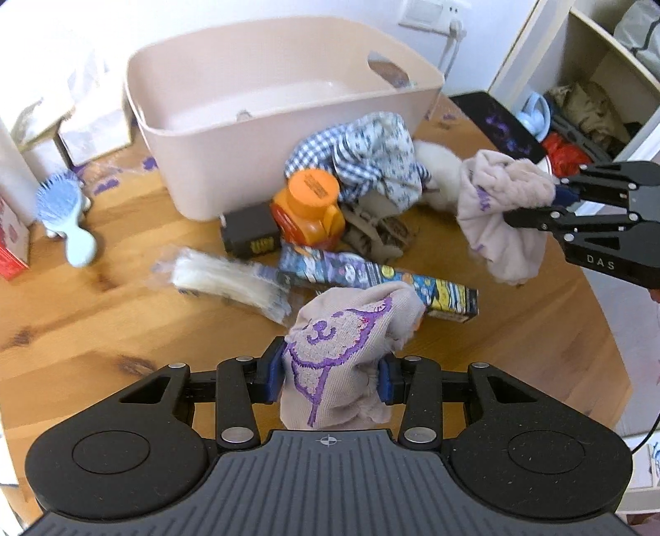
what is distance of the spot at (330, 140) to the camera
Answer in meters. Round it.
Roughly 0.23 m from the viewpoint.
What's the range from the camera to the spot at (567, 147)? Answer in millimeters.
Its depth is about 704 mm.
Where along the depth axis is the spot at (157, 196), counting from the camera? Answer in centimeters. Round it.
It's 28 cm away.
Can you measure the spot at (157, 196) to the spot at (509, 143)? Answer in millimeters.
Estimated: 685 mm.
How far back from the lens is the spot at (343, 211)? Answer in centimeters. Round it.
Somewhere near 26 cm.
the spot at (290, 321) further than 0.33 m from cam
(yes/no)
No
